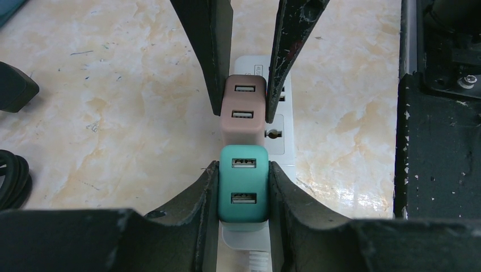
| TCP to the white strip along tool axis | 1.7 inches |
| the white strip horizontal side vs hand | Right |
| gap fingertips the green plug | 1.2 inches |
